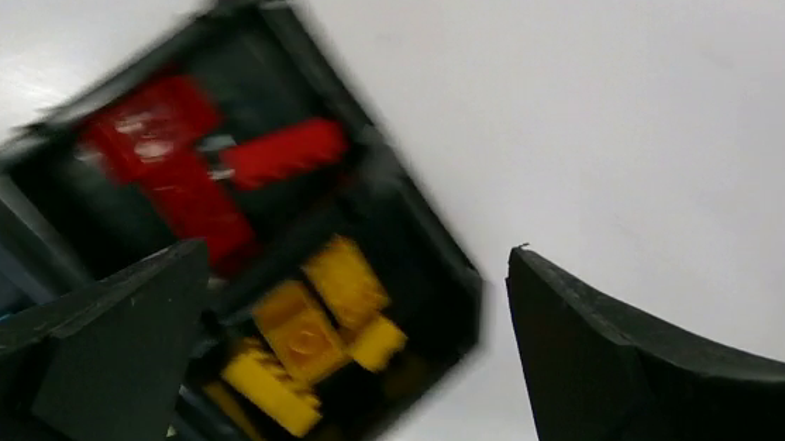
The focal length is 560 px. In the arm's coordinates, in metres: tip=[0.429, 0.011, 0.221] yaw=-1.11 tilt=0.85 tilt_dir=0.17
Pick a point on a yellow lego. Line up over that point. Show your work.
Yellow lego: at (252, 372)
Spot straight below the gripper: (262, 196)
Gap right in the picture ≈ -0.009 m
Gap up in the picture ≈ -0.102 m
Picture right, in the arm's axes = (cos(yaw), sin(yaw)) = (cos(-1.11), sin(-1.11)) = (0.445, -0.896)
Picture up, in the arm's axes = (-sin(yaw), cos(yaw)) = (0.896, 0.445)
Move = gap right × picture right + gap up × picture up = -0.009 × (0.445, -0.896) + (-0.102) × (0.896, 0.445) = (-0.095, -0.037) m
Goal = tip + move = (0.429, 0.011) + (-0.095, -0.037) = (0.334, -0.026) m
Length of the move = √((-0.095)² + (-0.037)²) = 0.102 m
Lined up already (within 0.02 m)? 0.102 ≥ 0.02, so no
